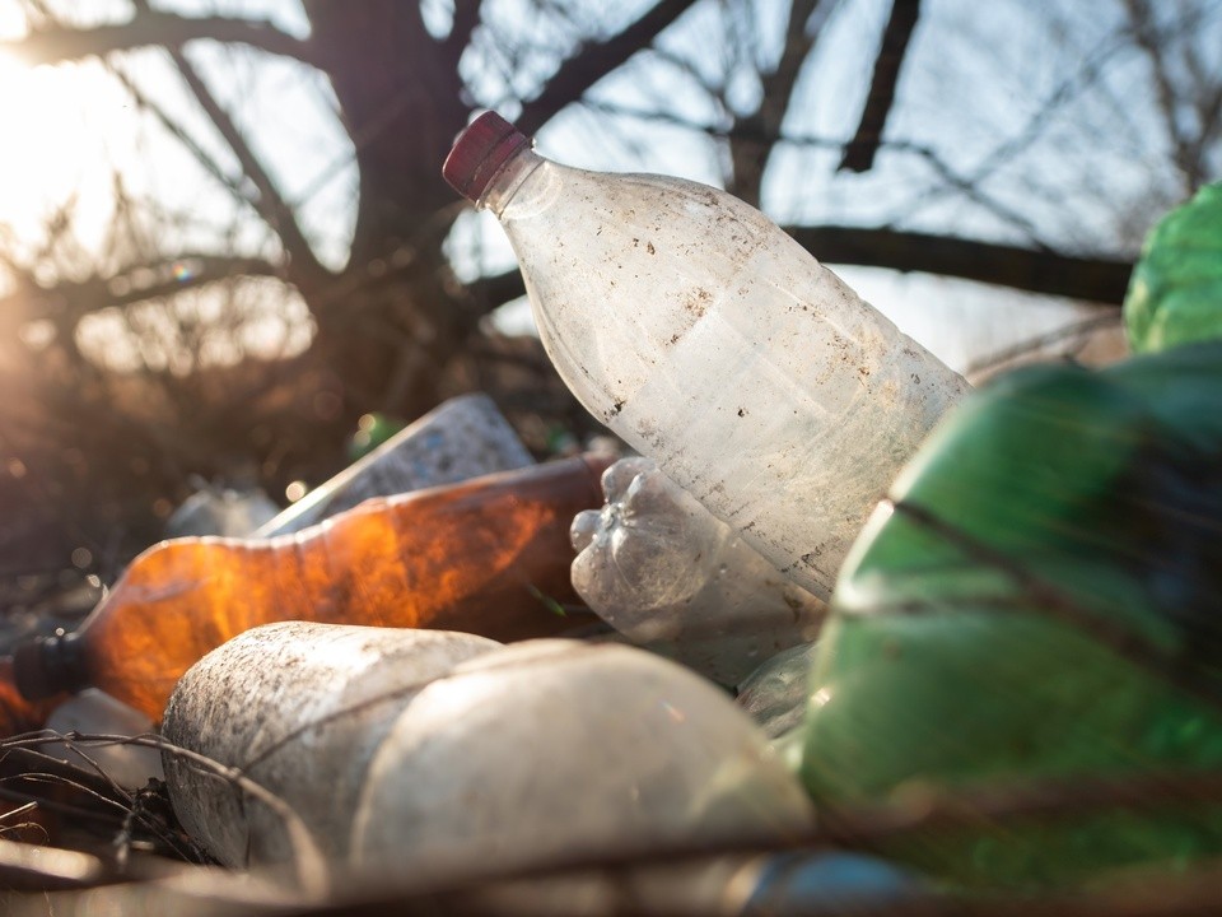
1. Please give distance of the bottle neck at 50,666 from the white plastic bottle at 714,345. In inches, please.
About 12.0 inches, straight-line.
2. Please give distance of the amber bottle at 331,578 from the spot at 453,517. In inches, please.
About 2.3 inches, straight-line.
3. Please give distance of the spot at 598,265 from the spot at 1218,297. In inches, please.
About 8.4 inches, straight-line.
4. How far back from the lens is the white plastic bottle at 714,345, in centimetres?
Somewhere near 48.0 centimetres.
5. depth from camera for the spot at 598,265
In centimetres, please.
49.7 centimetres or so.
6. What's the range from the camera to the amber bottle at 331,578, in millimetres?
The camera is 577 millimetres from the amber bottle at 331,578.
